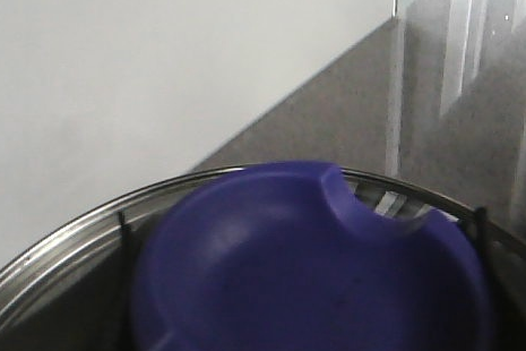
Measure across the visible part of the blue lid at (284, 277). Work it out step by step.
True span ≈ 6.1 cm
Opposite edges: (135, 277), (485, 277)
Span in pixels = 485 - 135 = 350 px
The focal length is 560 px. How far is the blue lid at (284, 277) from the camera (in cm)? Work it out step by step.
Distance = focal length · true span / span in pixels = 560 · 6.1 / 350 = 9.8 cm
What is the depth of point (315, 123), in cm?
54.5
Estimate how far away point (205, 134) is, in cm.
48.3
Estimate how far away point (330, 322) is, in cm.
9.9
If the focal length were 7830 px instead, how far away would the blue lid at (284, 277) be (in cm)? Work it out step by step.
Distance = focal length · true span / span in pixels = 7830 · 6.1 / 350 = 136.5 cm
